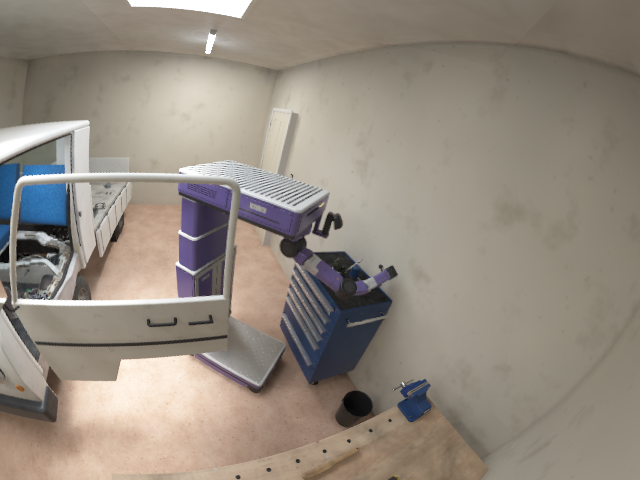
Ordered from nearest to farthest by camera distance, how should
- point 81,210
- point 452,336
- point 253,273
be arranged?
point 452,336 → point 81,210 → point 253,273

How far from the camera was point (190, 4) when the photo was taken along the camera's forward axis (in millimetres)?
1196

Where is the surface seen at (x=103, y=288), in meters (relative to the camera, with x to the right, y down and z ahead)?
(-2.385, 0.534, 2.058)

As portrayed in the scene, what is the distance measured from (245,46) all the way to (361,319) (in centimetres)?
337.7

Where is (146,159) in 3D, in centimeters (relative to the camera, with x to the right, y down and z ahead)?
(-307.9, -142.9, 363.9)

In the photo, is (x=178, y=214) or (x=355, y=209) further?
(x=178, y=214)

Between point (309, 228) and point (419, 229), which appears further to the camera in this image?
point (419, 229)

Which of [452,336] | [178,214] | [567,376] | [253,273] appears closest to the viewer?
[567,376]

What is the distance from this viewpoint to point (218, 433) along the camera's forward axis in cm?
133.8

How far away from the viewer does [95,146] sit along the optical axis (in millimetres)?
3010

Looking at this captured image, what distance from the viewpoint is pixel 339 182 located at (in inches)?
90.92

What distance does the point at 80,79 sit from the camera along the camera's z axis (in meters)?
2.269

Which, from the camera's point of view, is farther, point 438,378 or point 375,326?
point 375,326

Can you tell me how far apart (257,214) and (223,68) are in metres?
3.924

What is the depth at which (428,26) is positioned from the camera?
107.7 centimetres

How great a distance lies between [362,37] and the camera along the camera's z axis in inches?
63.59

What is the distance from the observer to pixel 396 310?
169.0 centimetres

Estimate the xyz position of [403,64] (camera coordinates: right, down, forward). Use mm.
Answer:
(636, -1336, 1548)

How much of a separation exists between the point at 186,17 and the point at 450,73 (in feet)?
7.621

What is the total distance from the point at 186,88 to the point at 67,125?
2999mm

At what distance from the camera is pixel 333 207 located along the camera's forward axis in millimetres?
2396

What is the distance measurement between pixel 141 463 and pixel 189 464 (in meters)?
0.342

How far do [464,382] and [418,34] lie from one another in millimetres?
2237
